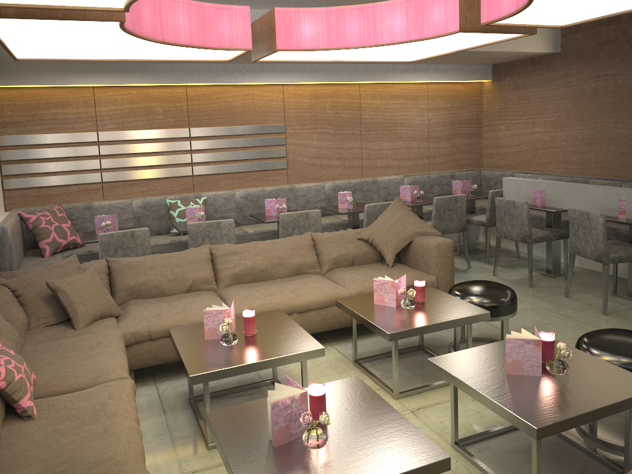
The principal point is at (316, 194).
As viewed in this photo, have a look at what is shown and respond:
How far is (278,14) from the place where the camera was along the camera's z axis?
2892mm

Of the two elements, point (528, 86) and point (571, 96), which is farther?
point (528, 86)

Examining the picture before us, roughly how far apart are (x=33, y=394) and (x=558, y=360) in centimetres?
218

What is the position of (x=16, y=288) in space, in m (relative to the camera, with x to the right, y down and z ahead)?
(-1.74, 0.55, 3.18)

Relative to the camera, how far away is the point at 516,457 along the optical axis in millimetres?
2403

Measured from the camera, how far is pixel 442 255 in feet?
12.9

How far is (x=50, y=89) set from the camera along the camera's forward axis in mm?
5223

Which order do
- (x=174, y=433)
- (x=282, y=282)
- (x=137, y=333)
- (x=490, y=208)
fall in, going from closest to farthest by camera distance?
(x=174, y=433) < (x=137, y=333) < (x=282, y=282) < (x=490, y=208)

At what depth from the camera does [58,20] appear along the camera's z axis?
1.97m

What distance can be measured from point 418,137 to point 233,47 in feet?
14.5

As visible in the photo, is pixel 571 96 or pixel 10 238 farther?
pixel 571 96

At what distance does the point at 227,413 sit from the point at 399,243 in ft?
7.63

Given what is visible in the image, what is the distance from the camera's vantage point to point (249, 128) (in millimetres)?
6006

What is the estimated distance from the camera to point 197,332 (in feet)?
9.66

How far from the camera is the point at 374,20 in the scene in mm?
2899

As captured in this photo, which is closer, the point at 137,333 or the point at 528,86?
the point at 137,333

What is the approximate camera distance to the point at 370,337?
12.6ft

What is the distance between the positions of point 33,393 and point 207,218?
342 centimetres

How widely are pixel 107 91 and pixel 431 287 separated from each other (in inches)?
148

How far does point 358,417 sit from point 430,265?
2099mm

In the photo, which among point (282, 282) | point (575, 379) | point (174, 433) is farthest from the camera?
point (282, 282)

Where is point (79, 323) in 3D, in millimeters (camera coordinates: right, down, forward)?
(-1350, 736, 3112)

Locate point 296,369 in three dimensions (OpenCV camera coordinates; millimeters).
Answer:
(-120, 1086, 3381)
